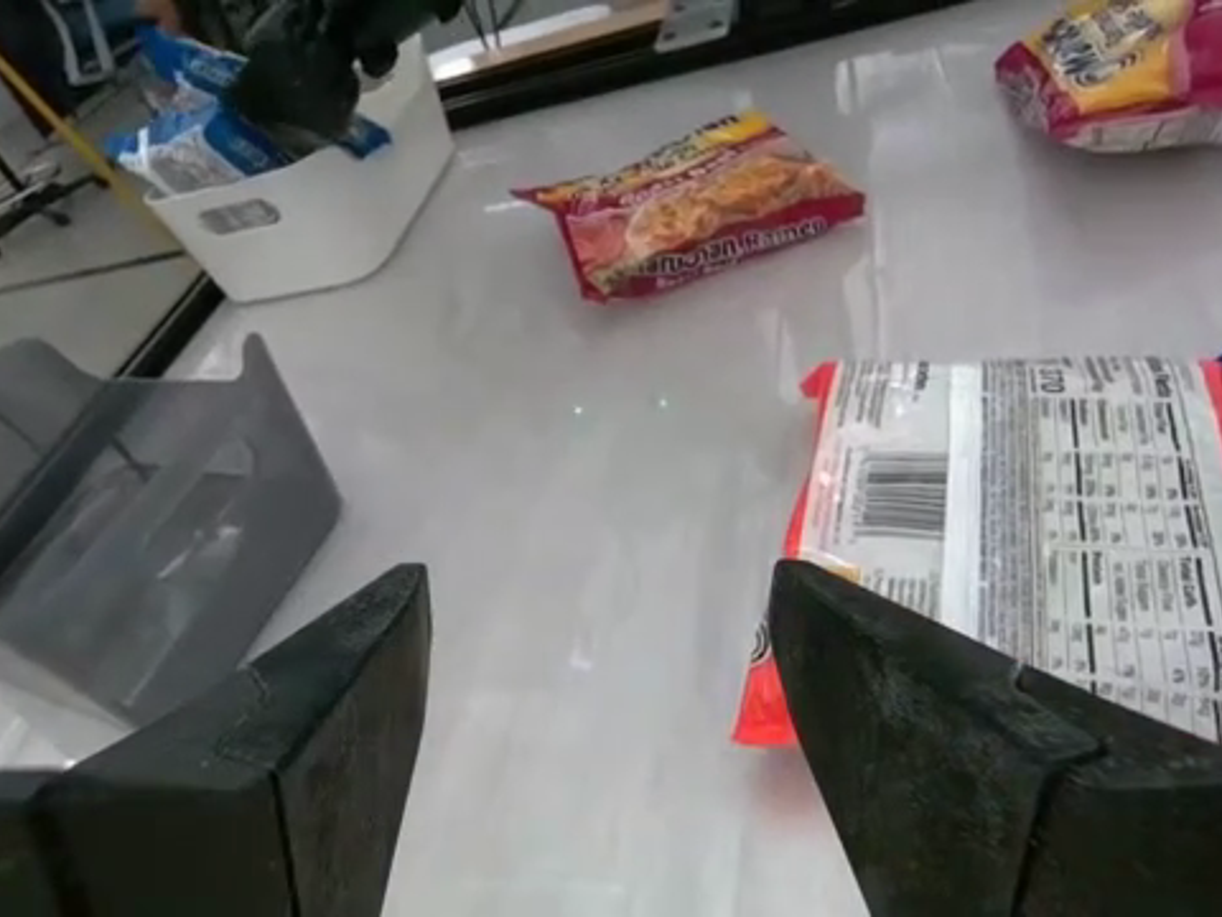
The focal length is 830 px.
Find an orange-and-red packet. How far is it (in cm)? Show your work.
Position in the image: (696, 197)
Edges: (569, 247), (820, 161)
Apparent size = sqrt((820 - 569)^2 + (247 - 161)^2) = 265 px
Real size ≈ 11.8 cm
Distance from the camera = focal length * real size / apparent size = 830 * 11.8 / 265 = 37.0 cm
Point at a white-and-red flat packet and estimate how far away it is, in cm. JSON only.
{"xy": [1032, 551], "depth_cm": 20.2}
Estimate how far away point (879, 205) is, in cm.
38.1
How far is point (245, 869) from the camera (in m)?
0.06
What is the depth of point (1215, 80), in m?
0.29
